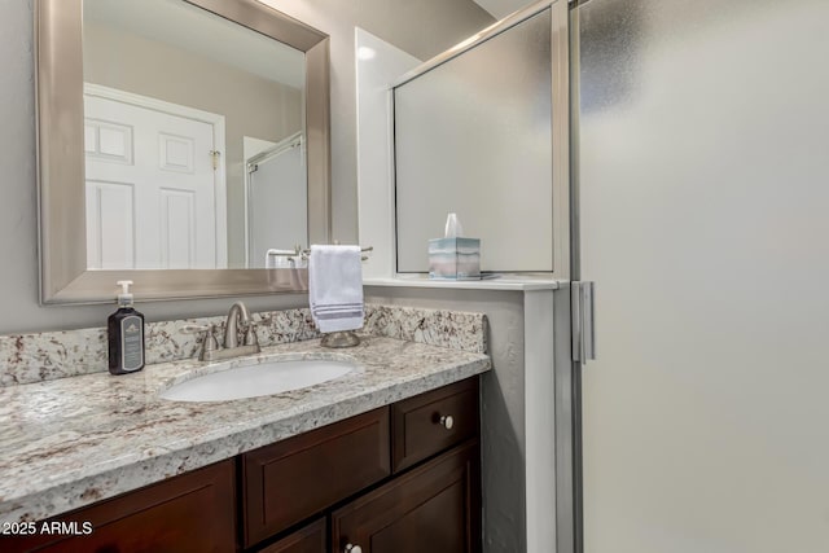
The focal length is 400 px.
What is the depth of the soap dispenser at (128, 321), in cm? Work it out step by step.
Edge pixels: (126, 280), (125, 374)
Real span: about 20.9 cm
Span in pixels = sqrt((126 - 125)^2 + (374 - 280)^2) = 94 px
Distance from the camera = focal length * real span / span in pixels = 400 * 20.9 / 94 = 88.9 cm
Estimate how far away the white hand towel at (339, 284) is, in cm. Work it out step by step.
Edge pixels: (332, 244), (336, 332)
Real span: about 25.2 cm
Span in pixels = sqrt((336 - 332)^2 + (332 - 244)^2) = 88 px
Distance from the camera = focal length * real span / span in pixels = 400 * 25.2 / 88 = 114.5 cm
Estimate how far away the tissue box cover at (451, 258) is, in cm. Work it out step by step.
Edge pixels: (427, 257), (480, 257)
Real span: about 15.7 cm
Span in pixels = 480 - 427 = 53 px
Distance from the camera = focal length * real span / span in pixels = 400 * 15.7 / 53 = 118.5 cm
